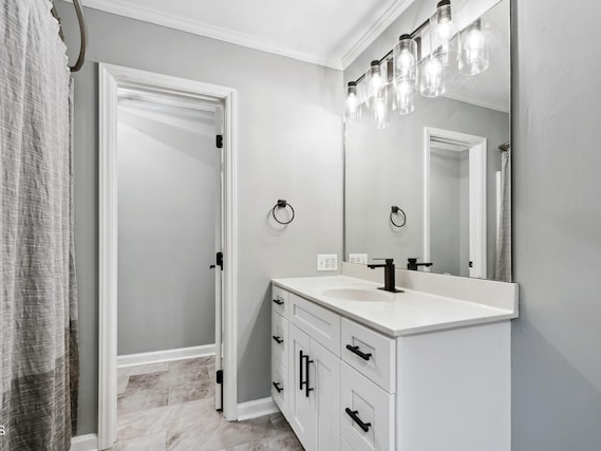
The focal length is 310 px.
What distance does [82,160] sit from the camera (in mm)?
1701

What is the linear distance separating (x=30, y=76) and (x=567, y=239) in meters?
1.78

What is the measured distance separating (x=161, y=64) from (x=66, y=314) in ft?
4.73

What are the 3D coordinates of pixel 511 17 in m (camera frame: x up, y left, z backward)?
(0.79, -0.81, -1.15)

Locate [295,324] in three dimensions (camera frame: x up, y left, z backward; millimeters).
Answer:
(-528, 25, -1630)

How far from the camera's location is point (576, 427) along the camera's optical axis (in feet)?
3.08

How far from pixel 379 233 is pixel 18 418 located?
1.74m

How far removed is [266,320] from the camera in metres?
2.04

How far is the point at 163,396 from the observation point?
223 cm

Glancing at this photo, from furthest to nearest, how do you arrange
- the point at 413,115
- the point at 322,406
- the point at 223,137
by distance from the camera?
1. the point at 223,137
2. the point at 413,115
3. the point at 322,406

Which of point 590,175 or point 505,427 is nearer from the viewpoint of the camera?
point 590,175

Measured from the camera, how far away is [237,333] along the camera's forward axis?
1.96 meters

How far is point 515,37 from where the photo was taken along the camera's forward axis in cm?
114

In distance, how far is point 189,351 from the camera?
298 centimetres

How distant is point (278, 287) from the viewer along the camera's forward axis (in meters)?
1.92

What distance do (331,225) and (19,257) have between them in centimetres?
167

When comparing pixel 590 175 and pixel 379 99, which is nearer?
pixel 590 175

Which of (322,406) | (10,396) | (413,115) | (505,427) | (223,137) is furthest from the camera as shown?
(223,137)

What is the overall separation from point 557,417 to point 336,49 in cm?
227

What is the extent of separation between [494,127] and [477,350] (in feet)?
2.83

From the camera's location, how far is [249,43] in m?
2.03

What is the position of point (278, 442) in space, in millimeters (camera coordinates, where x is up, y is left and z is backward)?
(-1207, 121, -1712)

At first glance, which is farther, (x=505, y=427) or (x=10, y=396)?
(x=505, y=427)
